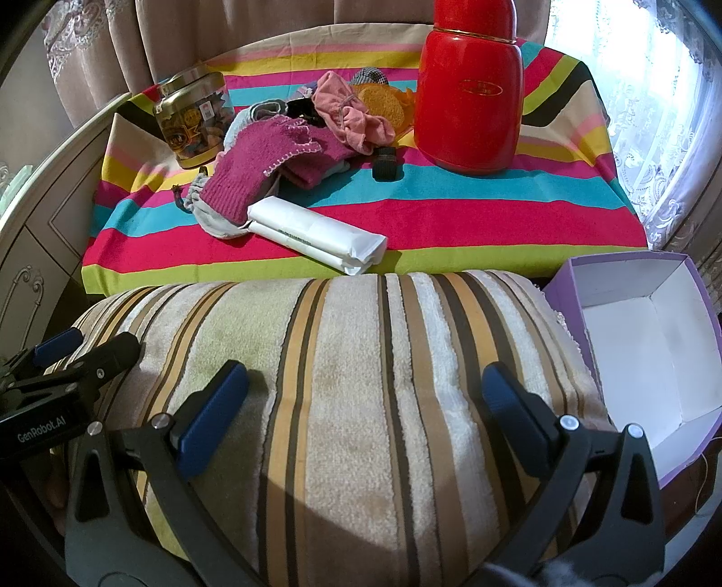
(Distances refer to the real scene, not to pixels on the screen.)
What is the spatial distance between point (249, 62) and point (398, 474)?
0.792m

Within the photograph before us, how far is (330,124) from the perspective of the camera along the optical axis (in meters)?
0.284

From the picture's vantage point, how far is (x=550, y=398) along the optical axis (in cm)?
9.5

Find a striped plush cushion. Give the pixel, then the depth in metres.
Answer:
[361, 384], 0.107 metres

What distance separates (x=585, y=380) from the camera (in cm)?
9.7

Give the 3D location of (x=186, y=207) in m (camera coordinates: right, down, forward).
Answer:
(-0.232, -0.096, 0.298)

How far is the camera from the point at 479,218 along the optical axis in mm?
256

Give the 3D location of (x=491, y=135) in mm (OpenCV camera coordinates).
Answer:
(137, -158, 248)

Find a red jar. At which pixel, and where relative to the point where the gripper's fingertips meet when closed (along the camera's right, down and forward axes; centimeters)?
(469,85), offset (10.2, -23.0, 8.1)

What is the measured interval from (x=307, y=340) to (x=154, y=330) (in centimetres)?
10.2

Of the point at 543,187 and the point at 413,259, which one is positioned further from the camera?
the point at 543,187

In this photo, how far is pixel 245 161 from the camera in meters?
0.252

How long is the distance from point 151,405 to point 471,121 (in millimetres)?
345

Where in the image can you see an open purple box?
(649, 351)

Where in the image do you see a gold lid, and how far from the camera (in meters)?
(187, 79), 0.280 meters

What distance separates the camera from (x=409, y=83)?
510mm

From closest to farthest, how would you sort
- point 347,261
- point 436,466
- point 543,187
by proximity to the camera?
point 436,466
point 347,261
point 543,187

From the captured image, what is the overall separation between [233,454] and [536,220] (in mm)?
314

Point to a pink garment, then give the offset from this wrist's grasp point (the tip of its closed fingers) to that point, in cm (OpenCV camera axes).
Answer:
(347, 113), offset (-2.0, -22.4, 14.1)

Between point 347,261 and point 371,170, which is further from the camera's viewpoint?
point 371,170

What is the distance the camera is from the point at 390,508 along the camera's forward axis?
0.217ft

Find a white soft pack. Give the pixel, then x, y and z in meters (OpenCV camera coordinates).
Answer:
[316, 235], at (-0.039, -0.037, 0.220)

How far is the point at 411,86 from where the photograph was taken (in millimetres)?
501
